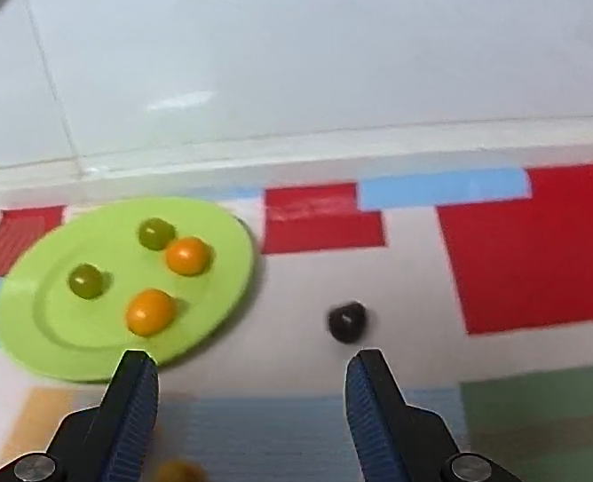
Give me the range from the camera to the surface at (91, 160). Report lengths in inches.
20.5 inches
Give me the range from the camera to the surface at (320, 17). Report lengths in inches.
16.7 inches
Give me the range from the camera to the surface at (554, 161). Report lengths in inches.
18.6 inches
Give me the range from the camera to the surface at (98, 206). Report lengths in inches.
20.5 inches
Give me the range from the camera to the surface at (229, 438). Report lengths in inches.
12.5 inches
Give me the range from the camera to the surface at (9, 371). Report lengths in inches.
14.7 inches
